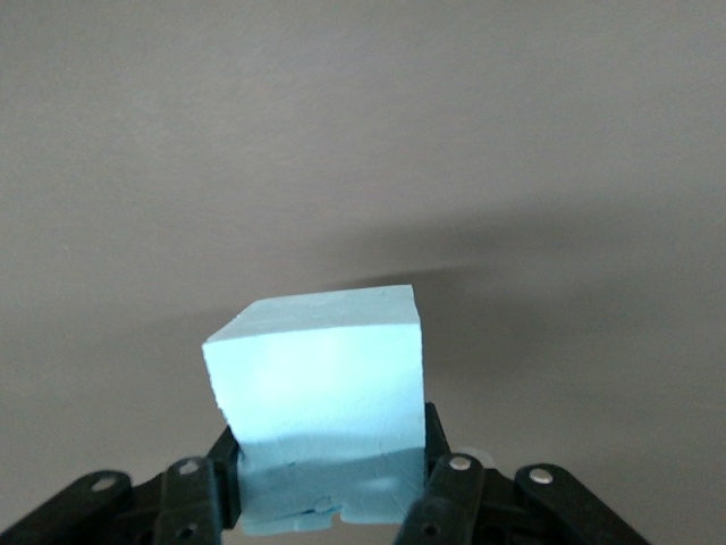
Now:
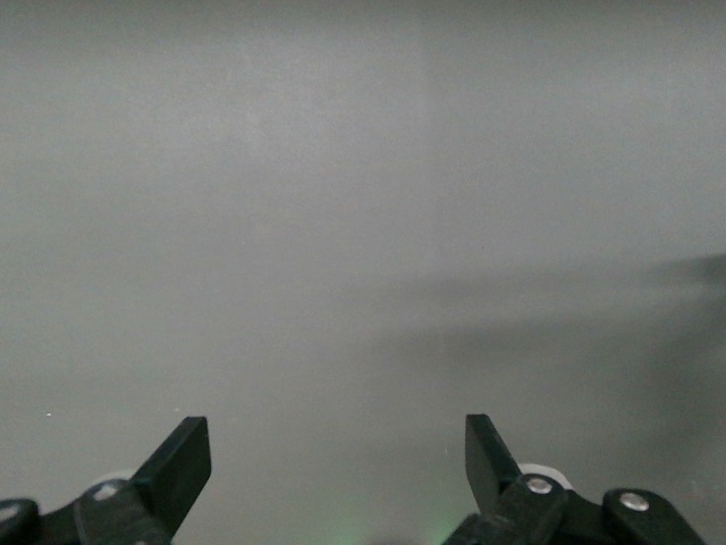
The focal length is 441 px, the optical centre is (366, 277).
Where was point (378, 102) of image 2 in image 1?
[400, 47]
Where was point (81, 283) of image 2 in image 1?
out of view
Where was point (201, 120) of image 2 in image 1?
[30, 119]
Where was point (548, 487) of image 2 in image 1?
on the gripper
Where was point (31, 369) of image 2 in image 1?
out of view
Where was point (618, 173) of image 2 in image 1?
out of view
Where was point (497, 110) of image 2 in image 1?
[661, 41]
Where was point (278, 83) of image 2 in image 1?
[180, 23]
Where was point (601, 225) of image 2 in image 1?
out of view
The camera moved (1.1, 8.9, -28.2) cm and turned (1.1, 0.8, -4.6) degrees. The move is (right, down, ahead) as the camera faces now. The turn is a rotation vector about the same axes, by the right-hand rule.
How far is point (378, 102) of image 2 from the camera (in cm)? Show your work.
Match in image 1: (400, 47)
Lens distortion: small
With the camera's turn undone = (400, 47) rotated by (-1.1, -0.8, 4.6) degrees = (411, 61)
Disparity in y = 61 - 102 = -41 px
Pixels from centre = 61 - 277 = -216 px
Depth = (focal length * move down - pixels from centre * move ahead) / disparity = (441 * 8.9 - (-216) * (-28.2)) / (-41) = (3924.9 - 6091.2) / (-41) = -2166.3 / (-41) = 52.8 cm
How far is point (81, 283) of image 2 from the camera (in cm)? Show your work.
Match in image 1: out of view, so can't triangulate
Depth: about 58.2 cm
